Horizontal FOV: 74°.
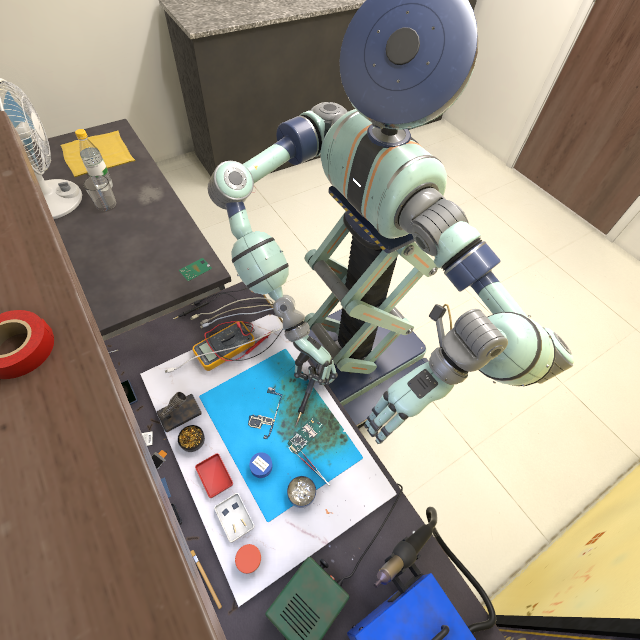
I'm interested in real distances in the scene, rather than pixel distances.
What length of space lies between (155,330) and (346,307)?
55.6 centimetres

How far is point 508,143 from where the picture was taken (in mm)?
2950

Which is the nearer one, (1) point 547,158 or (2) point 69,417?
(2) point 69,417

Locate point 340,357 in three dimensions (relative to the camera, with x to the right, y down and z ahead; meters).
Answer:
(0.075, 0.136, 1.526)

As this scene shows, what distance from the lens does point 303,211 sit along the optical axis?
2.642m

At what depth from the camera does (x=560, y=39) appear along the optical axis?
2.393 meters

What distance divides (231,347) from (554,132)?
2.608m

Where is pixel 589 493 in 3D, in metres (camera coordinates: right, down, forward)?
(1.121, 0.722, 1.745)

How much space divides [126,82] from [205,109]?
1.777 ft

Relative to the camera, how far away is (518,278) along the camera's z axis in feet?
7.904

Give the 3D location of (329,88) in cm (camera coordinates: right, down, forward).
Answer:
(5.9, -143.1, 259.4)

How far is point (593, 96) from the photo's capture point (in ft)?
7.791

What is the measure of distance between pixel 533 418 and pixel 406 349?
678 mm

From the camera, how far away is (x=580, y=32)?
2.303m

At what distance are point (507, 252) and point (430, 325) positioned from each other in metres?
0.777

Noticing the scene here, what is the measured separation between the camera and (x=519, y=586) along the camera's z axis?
1.404 m

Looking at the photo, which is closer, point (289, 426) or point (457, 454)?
point (289, 426)

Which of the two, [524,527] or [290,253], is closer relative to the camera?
[524,527]

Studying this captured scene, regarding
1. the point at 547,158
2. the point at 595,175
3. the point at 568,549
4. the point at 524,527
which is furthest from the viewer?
the point at 547,158

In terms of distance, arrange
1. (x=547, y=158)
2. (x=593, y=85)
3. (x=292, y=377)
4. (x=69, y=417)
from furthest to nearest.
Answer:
(x=547, y=158) > (x=593, y=85) > (x=292, y=377) > (x=69, y=417)

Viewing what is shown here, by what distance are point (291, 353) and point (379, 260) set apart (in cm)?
35.8

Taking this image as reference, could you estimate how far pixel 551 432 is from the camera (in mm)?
1889

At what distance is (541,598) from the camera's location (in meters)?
1.175
